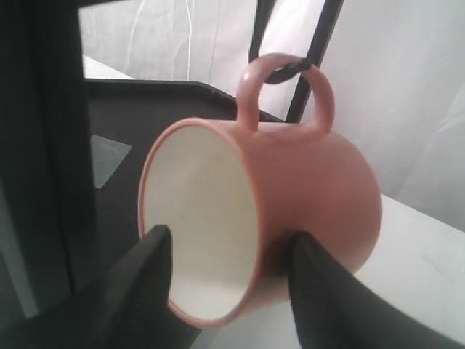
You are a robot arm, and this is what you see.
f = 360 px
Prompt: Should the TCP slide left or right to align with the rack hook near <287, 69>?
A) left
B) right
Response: B)

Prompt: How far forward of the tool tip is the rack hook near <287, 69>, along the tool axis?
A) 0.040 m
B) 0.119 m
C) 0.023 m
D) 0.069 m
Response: A)

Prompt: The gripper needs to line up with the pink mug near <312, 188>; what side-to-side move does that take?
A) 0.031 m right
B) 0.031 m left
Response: A)

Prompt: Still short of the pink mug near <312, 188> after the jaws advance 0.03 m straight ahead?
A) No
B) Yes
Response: A)

